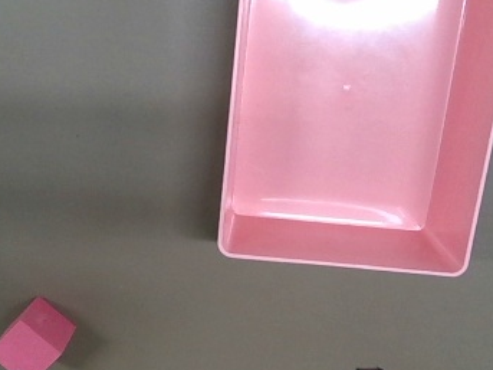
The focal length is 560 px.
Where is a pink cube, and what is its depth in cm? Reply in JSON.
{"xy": [32, 344], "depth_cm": 60.8}
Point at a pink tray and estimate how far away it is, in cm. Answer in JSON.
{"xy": [380, 13], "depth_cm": 56.8}
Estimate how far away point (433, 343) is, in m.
0.66
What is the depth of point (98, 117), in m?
0.60
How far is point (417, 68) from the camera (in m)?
0.58
